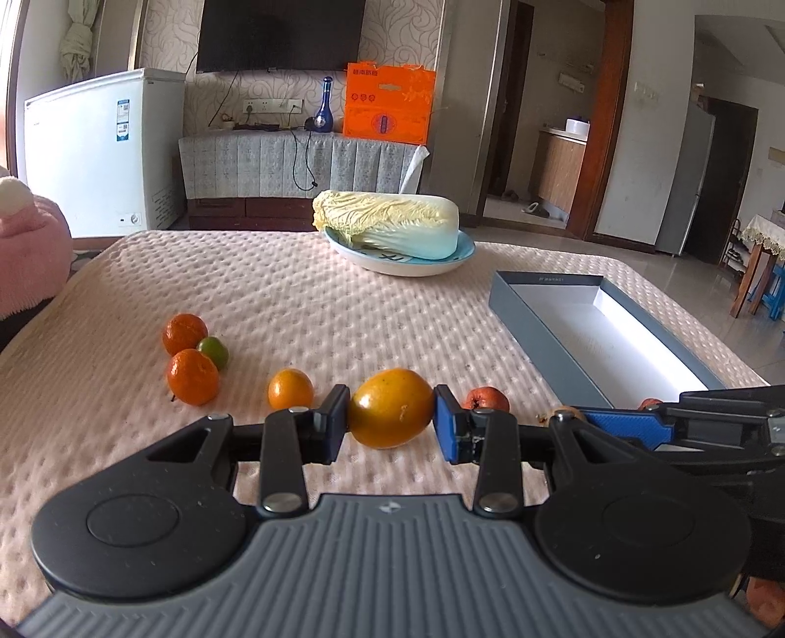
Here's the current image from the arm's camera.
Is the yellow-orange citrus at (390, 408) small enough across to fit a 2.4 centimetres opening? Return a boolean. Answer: false
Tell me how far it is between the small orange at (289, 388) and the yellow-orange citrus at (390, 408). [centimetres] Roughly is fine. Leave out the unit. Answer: 12
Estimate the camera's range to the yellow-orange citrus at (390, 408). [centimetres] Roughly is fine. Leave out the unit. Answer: 14
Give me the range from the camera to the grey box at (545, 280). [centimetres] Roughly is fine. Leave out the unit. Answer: 42
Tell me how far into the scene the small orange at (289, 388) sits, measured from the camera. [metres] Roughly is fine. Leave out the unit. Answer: 0.23
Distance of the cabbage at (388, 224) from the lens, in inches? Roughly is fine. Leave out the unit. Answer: 18
